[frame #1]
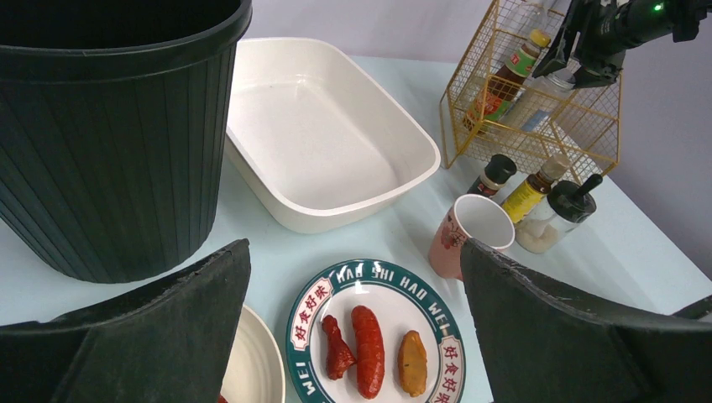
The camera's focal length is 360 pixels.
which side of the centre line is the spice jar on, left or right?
right
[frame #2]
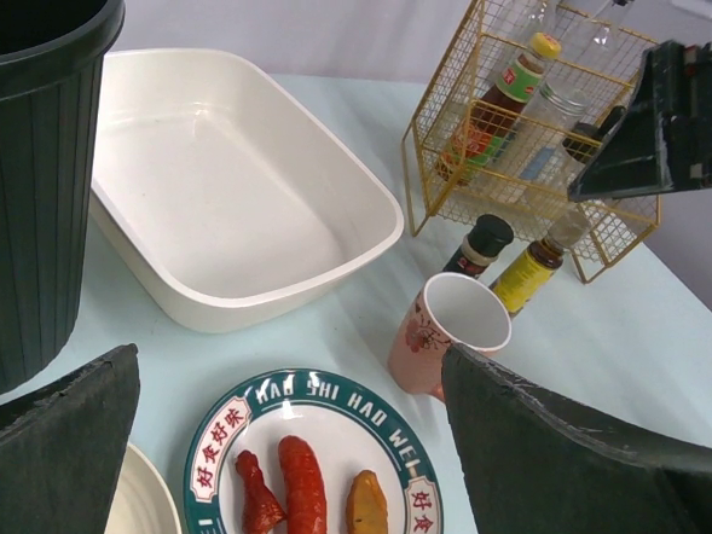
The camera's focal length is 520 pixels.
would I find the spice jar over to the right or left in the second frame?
right
